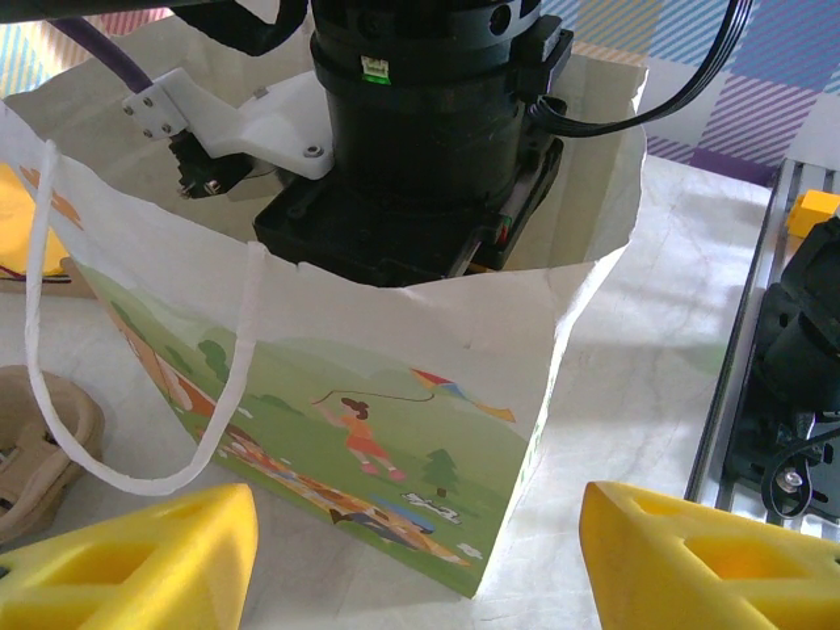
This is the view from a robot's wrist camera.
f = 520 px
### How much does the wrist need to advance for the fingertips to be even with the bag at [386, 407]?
Approximately 2.4in.

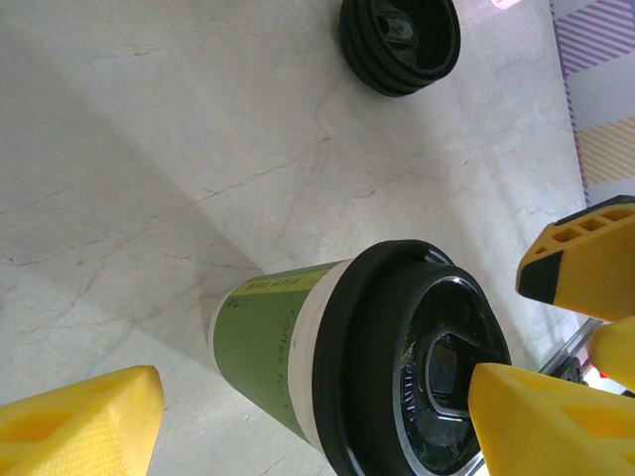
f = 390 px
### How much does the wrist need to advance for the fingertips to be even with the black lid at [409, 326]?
Approximately 0.9in.

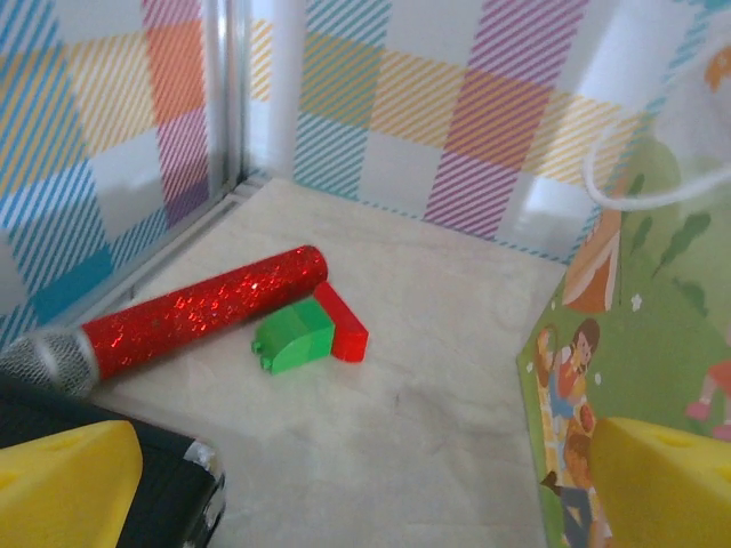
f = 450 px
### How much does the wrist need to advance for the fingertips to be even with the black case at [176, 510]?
Approximately 2.0in.

